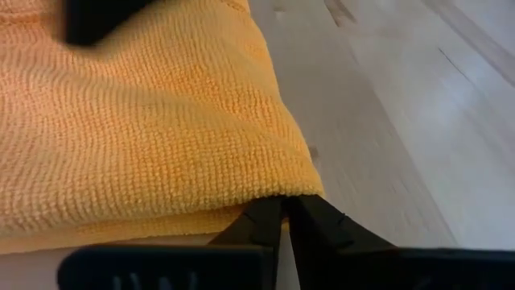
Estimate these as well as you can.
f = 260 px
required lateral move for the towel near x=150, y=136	left
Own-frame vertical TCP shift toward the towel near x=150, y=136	up
